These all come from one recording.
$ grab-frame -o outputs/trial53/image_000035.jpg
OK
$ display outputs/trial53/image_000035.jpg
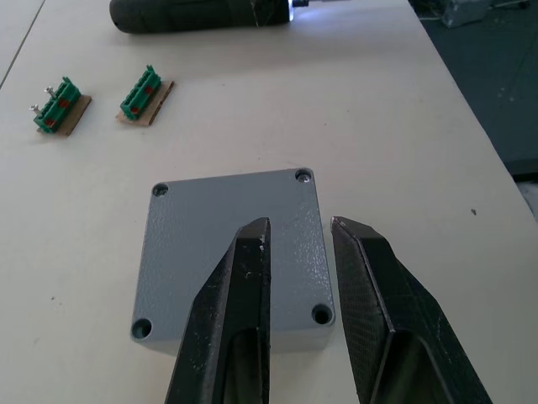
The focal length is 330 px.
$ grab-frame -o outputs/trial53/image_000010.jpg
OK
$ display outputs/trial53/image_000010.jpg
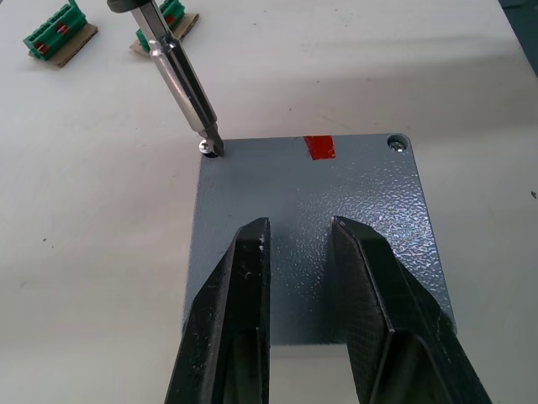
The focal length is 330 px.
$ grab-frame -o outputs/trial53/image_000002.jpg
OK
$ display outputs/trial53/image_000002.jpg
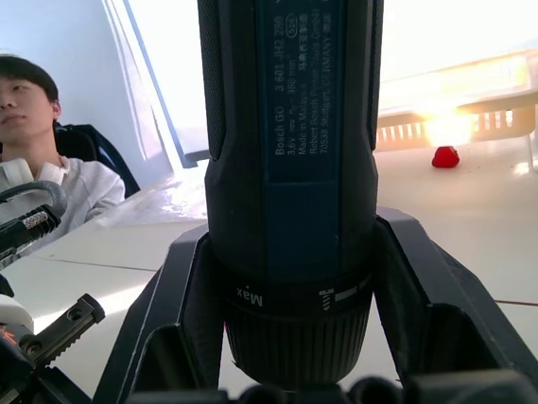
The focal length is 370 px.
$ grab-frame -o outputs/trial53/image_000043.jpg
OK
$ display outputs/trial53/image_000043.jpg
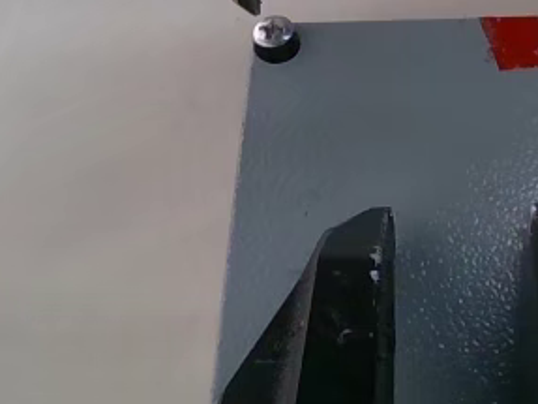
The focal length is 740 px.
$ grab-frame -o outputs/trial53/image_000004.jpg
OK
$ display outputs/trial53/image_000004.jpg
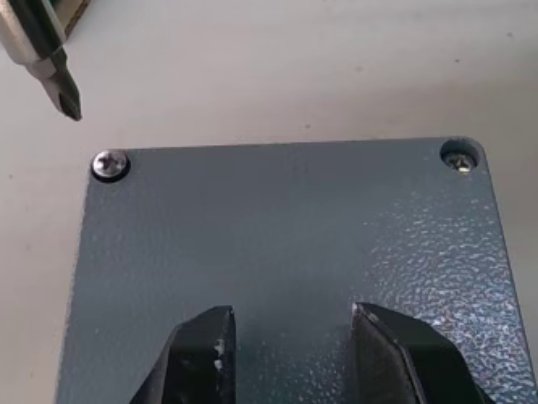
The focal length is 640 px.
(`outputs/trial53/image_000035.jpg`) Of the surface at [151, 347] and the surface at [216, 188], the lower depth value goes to the surface at [151, 347].
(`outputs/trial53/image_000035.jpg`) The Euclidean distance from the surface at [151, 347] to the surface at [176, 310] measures 20 millimeters.
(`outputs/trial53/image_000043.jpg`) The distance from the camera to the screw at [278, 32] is 119 millimeters.
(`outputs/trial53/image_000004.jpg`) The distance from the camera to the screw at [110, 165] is 123 millimeters.
